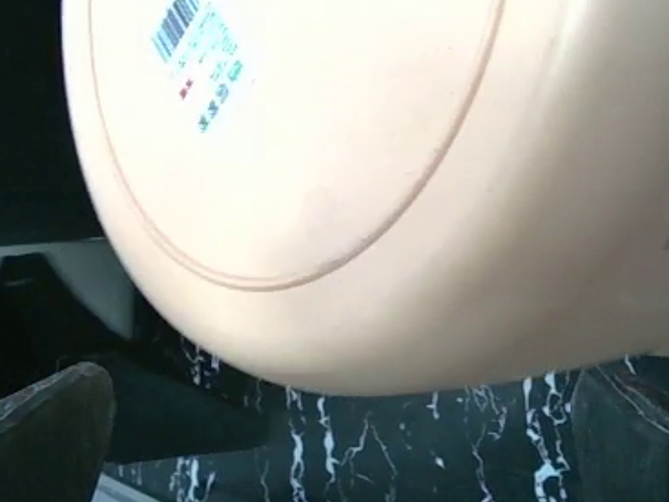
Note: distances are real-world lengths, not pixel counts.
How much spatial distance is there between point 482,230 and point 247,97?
2.47 inches

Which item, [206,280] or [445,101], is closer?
[445,101]

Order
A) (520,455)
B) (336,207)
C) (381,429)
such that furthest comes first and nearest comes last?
(381,429)
(520,455)
(336,207)

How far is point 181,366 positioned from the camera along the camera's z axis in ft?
2.185

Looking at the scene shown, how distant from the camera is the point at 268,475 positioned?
59.0cm

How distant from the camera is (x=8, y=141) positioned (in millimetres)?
387

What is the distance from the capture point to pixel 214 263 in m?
0.173

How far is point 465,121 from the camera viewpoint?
0.130 m

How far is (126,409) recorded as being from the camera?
0.328m

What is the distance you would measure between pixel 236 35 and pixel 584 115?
80 mm

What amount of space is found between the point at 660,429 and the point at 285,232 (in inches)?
3.24

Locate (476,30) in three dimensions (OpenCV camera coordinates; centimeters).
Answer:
(2.3, -3.6, 12.8)

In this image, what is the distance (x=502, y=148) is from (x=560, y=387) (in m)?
0.309

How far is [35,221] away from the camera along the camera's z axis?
1.401 feet

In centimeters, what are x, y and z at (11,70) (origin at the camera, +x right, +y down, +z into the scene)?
(-14.8, -8.3, 37.6)

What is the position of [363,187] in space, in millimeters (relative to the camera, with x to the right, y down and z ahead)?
(6, -11, 145)

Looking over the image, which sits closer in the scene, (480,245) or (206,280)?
(480,245)

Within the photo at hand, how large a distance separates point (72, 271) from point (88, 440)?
1.555ft

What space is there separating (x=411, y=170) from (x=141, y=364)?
21.6cm

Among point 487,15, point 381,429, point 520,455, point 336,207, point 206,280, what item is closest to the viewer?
point 487,15

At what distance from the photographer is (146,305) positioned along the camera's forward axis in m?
0.678

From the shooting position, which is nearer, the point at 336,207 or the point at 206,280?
the point at 336,207

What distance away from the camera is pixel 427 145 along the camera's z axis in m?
0.136
